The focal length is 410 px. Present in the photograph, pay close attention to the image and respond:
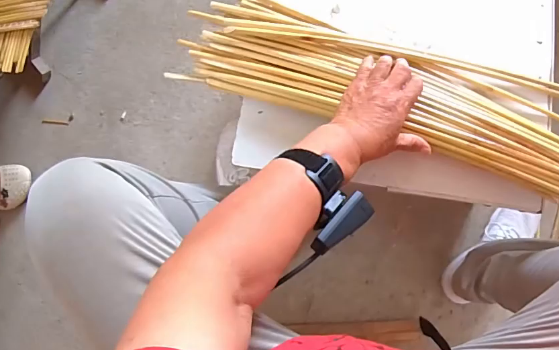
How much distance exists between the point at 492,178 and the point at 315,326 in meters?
0.431

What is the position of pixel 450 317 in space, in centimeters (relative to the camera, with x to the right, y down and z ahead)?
(31.4, 26.9, 69.5)

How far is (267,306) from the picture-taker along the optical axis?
0.719 m

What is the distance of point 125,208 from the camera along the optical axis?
0.362 metres

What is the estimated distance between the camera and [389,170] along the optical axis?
0.514 metres

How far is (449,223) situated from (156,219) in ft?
1.800

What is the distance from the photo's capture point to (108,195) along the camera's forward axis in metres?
0.351

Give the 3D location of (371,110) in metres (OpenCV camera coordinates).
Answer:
(0.096, -0.069, 0.434)

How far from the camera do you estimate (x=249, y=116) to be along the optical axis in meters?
0.542

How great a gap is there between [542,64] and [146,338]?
1.992 ft

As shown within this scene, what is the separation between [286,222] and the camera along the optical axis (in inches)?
13.16

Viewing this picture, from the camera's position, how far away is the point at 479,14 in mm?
529

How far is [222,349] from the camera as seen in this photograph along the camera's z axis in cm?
24.0

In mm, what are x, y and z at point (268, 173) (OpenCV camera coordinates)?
(-10, -2, 371)

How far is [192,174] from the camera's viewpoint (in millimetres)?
774
